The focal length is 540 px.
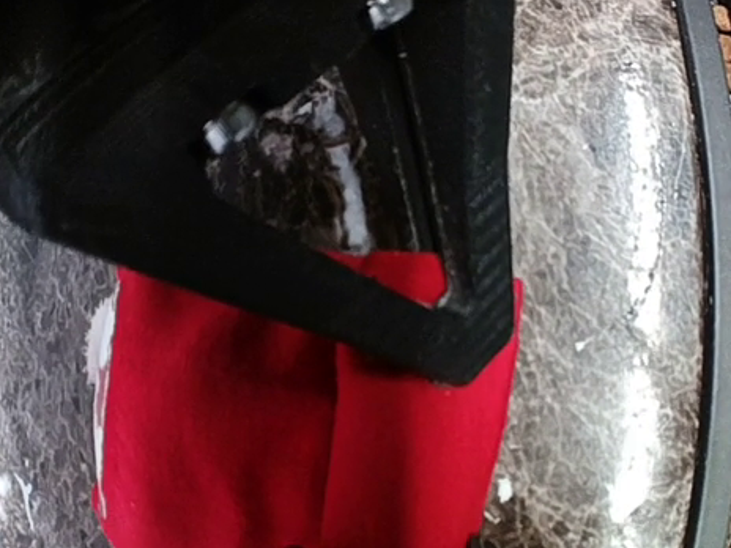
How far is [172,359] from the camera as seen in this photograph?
0.345ft

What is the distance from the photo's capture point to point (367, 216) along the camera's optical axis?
11.9cm

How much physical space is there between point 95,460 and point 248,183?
0.09 metres

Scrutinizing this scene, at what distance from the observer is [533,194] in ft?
0.36

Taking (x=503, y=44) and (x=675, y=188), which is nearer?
(x=503, y=44)

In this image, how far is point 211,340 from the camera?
0.11 m

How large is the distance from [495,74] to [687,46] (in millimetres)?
76

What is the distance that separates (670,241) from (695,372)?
0.03m

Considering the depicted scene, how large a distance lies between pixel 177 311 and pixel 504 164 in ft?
0.23

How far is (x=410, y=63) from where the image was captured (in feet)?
0.20

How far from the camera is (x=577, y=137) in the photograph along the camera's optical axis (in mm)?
109

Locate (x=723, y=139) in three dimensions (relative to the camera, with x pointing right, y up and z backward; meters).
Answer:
(0.081, 0.031, -0.101)

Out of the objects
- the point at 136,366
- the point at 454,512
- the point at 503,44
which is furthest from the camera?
the point at 136,366

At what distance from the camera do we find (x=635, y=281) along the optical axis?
103mm

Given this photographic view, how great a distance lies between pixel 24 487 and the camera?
0.14m

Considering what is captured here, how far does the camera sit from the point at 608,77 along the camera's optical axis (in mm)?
109

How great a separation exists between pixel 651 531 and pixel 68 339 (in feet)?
0.51

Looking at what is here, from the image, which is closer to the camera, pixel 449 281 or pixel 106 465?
pixel 449 281

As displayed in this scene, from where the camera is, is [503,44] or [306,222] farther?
[306,222]

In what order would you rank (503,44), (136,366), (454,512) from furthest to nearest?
(136,366) > (454,512) > (503,44)

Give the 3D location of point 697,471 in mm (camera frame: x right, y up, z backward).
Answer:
(71, -42, -95)

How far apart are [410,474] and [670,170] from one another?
0.08m

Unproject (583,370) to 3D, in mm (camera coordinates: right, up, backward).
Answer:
(45, -20, -104)
